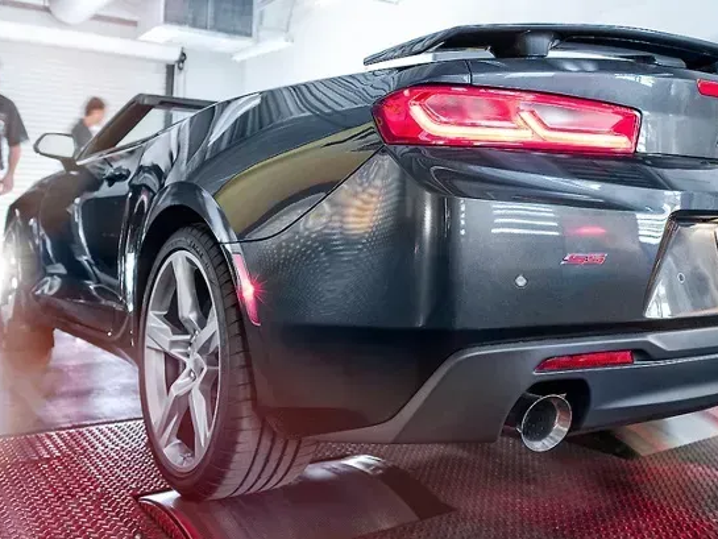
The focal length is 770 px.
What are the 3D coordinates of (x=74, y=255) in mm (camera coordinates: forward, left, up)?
(2970, 1095, 56)

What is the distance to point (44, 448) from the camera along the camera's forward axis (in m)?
2.42

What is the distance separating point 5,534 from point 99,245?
115 centimetres

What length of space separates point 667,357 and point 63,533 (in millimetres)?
1380

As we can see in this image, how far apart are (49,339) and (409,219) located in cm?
348

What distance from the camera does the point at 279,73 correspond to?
1097cm

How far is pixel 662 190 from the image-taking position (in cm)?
143

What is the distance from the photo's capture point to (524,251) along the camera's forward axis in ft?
4.32

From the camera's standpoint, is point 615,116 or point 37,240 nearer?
point 615,116

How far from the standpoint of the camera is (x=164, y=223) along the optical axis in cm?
209

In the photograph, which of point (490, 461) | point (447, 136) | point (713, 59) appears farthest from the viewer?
point (490, 461)

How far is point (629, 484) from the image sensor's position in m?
2.19

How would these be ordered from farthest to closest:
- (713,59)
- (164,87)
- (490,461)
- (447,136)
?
(164,87) → (490,461) → (713,59) → (447,136)

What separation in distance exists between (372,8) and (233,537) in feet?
25.5

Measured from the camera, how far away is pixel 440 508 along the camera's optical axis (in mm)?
1977

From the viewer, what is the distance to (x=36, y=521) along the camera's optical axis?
72.7 inches

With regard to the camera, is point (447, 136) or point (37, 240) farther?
point (37, 240)

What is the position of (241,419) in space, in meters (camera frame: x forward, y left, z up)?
(1.64, 0.25, -0.32)

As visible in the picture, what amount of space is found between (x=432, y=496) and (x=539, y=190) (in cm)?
104

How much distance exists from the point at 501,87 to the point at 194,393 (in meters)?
1.02

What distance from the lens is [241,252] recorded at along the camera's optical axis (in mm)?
1620

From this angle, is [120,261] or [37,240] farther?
[37,240]

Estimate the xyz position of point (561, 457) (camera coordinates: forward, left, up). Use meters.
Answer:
(2.44, -0.64, -0.60)
